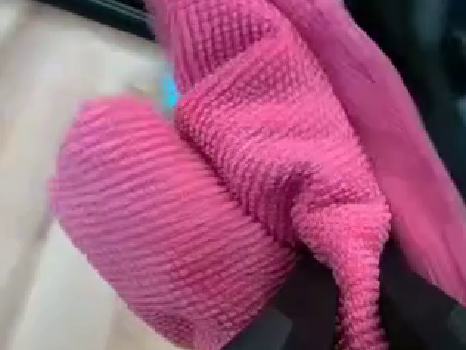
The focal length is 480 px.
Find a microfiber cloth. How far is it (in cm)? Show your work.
Position in the image: (286, 161)
Opposite edges: (158, 329), (397, 73)
Size in the image = √((397 − 158)² + (329 − 73)²) = 350 px
Physical size ≈ 7.1 cm
Depth = focal length × physical size ÷ size in the image = 480 × 7.1 ÷ 350 = 9.7 cm
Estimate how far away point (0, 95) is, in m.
0.355
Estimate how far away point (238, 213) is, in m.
0.091
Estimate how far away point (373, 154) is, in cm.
9.7
